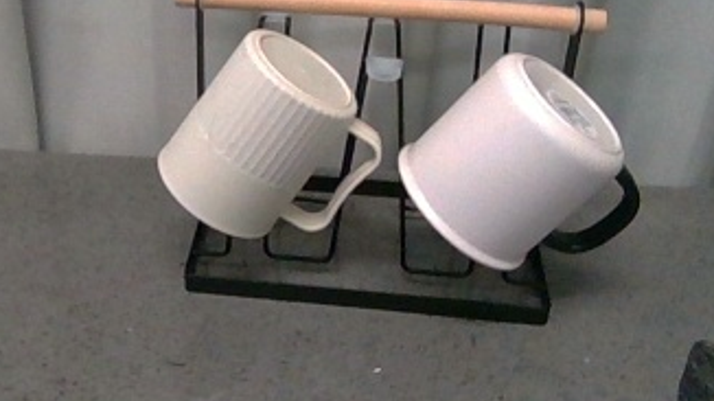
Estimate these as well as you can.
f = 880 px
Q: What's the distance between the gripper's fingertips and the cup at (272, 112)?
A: About 36.9 centimeters
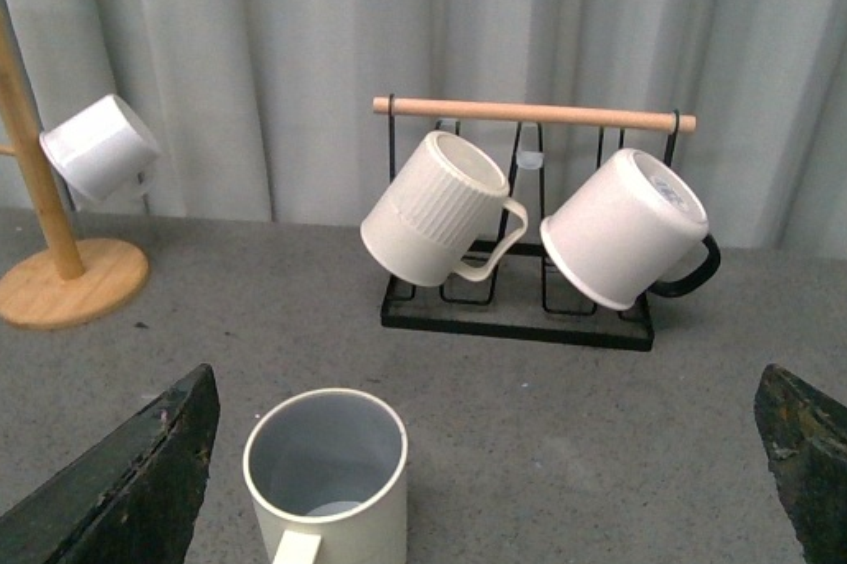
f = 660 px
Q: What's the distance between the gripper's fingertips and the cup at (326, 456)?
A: About 30.7 centimeters
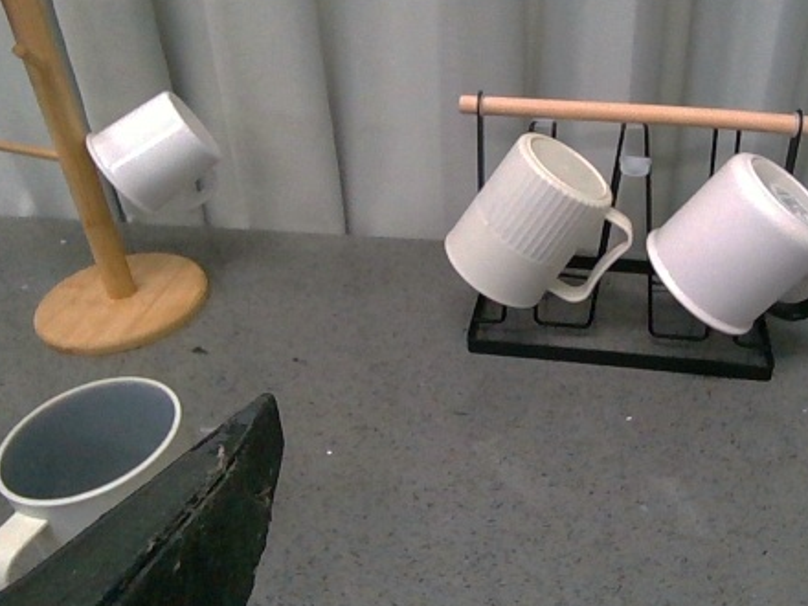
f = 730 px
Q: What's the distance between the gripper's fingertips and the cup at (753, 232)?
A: About 37.0 centimeters
